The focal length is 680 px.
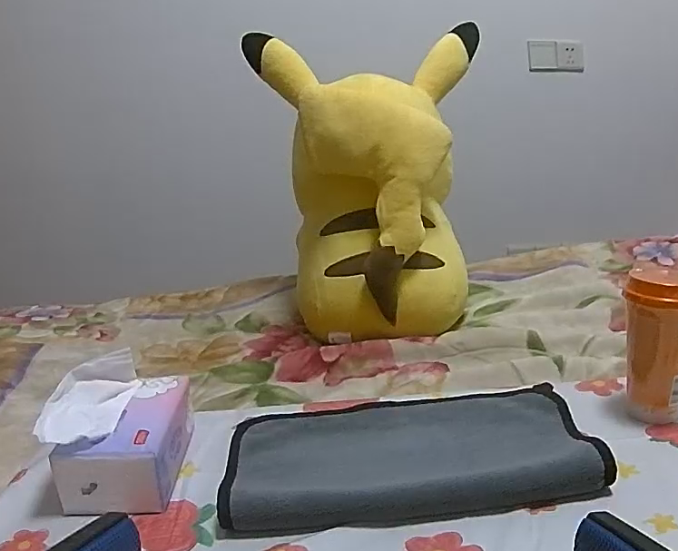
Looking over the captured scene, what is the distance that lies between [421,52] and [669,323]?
142.5cm

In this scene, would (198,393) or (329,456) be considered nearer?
(329,456)

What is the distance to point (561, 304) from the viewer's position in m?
0.968

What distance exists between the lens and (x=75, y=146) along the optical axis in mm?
1793

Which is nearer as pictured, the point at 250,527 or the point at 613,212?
the point at 250,527

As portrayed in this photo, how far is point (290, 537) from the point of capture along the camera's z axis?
45.0 cm

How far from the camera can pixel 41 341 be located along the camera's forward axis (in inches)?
36.86

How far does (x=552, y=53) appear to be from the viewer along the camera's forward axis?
1817 mm

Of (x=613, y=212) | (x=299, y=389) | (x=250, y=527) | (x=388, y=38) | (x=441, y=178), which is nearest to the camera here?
(x=250, y=527)

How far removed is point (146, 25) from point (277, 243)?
2.379ft

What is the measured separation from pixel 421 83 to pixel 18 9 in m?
1.349

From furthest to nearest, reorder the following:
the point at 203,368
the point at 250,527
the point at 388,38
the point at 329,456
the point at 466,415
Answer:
the point at 388,38, the point at 203,368, the point at 466,415, the point at 329,456, the point at 250,527

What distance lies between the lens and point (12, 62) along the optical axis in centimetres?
171.9

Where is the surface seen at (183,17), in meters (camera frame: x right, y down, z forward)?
(-0.425, -0.716, 1.735)

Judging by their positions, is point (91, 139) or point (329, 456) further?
point (91, 139)

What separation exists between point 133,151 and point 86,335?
3.114 feet

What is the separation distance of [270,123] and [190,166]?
0.821 ft

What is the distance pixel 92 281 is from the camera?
1887mm

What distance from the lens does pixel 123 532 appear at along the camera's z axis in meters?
0.126

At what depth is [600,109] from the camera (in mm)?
1860

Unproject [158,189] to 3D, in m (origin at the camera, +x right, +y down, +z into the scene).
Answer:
(-0.503, -0.248, 1.840)

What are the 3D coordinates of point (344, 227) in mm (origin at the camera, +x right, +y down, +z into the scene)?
(7, -63, 887)

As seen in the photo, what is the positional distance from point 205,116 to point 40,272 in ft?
2.183
